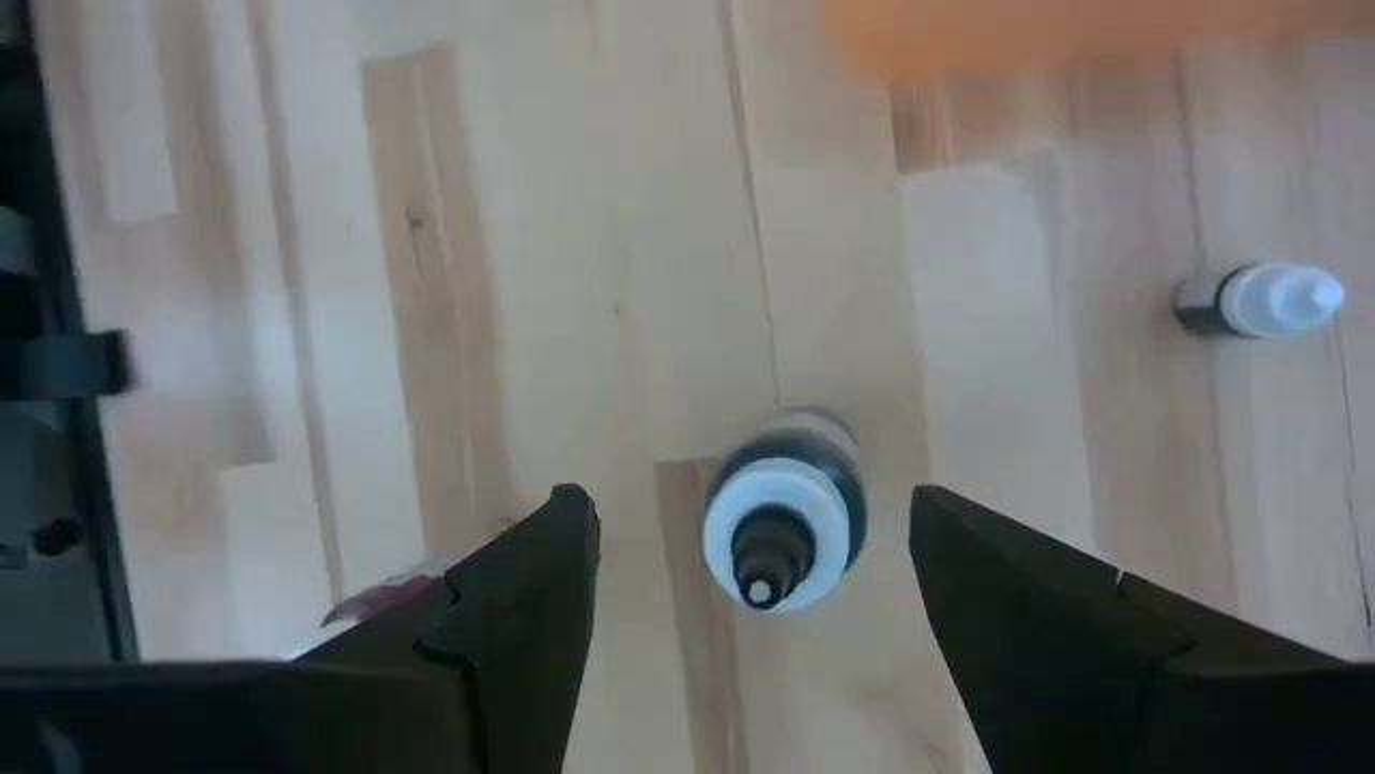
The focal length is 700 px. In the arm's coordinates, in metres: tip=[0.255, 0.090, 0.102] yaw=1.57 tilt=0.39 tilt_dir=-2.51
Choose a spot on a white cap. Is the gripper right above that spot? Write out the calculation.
White cap: at (733, 504)
Going straight down, the gripper lands at: (773, 487)
Offset right in the image ≈ -0.007 m
Offset up in the image ≈ -0.003 m
Image right, in the arm's axes = (cos(yaw), sin(yaw)) = (cos(1.57), sin(1.57)) = (0.001, 1.000)
Image up, in the arm's axes = (-sin(yaw), cos(yaw)) = (-1.000, 0.001)
Move = offset right × image right + offset up × image up = -0.007 × (0.001, 1.000) + (-0.003) × (-1.000, 0.001) = (0.003, -0.007) m
Goal = tip + move = (0.255, 0.090) + (0.003, -0.007) = (0.258, 0.083) m
Length of the move = √(0.003² + (-0.007)²) = 0.008 m
Lined up (within 0.02 m)? 0.008 < 0.02, so yes
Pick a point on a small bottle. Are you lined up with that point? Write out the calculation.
Small bottle: at (1257, 302)
Going straight down, the gripper lands at: (773, 487)
Offset right in the image ≈ 0.105 m
Offset up in the image ≈ 0.037 m
Image right, in the arm's axes = (cos(yaw), sin(yaw)) = (cos(1.57), sin(1.57)) = (0.001, 1.000)
Image up, in the arm's axes = (-sin(yaw), cos(yaw)) = (-1.000, 0.001)
Move = offset right × image right + offset up × image up = 0.105 × (0.001, 1.000) + 0.037 × (-1.000, 0.001) = (-0.037, 0.105) m
Goal = tip + move = (0.255, 0.090) + (-0.037, 0.105) = (0.218, 0.195) m
Length of the move = √((-0.037)² + 0.105²) = 0.111 m
Lined up (within 0.02 m)? 0.111 ≥ 0.02, so no
